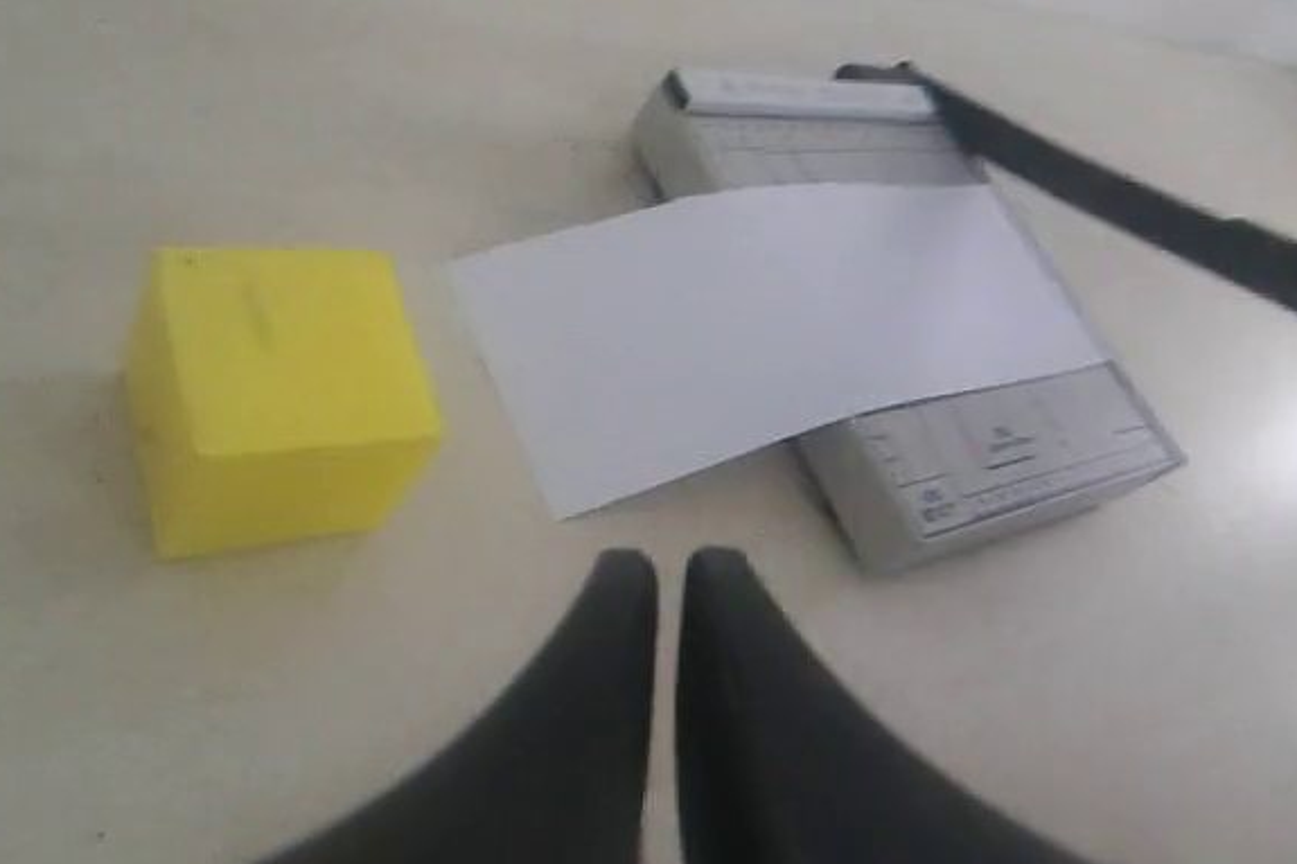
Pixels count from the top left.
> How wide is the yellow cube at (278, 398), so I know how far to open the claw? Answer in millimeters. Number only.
82
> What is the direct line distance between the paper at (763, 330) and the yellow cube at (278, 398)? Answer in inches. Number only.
7.7
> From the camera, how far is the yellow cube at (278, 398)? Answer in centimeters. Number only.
27.6
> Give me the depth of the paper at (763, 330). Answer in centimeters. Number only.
41.9
